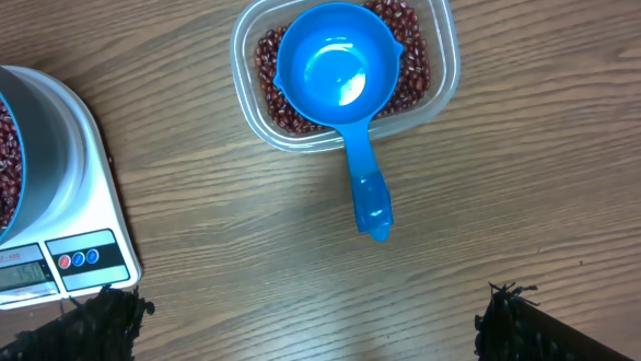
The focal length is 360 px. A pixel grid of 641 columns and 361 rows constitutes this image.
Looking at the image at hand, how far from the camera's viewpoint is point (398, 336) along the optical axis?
35.8 cm

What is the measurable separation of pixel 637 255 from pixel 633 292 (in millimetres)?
38

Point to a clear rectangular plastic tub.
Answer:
(249, 114)

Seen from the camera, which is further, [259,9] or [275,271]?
[275,271]

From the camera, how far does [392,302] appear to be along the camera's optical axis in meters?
0.354

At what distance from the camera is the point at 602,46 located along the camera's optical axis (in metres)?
0.320

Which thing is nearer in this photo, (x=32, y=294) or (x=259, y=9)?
(x=259, y=9)

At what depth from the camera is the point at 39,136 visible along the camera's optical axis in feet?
0.821

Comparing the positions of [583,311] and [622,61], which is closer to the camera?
[622,61]

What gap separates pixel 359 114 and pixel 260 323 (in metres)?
0.232

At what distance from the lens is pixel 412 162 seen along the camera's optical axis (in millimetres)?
335

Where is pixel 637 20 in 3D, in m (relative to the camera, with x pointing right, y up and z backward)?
(0.279, 0.141, -0.317)

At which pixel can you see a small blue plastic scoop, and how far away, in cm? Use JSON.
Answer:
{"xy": [339, 67], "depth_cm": 29.6}

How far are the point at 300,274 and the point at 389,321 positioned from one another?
102 mm

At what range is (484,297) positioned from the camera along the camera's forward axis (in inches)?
13.86

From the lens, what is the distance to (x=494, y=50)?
32.1 centimetres

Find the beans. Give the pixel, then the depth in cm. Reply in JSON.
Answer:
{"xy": [416, 74], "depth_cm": 28.3}

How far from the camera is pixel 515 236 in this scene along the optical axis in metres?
0.344

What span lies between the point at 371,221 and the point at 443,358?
0.213m

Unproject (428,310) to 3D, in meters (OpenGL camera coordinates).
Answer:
(0.107, -0.129, -0.354)
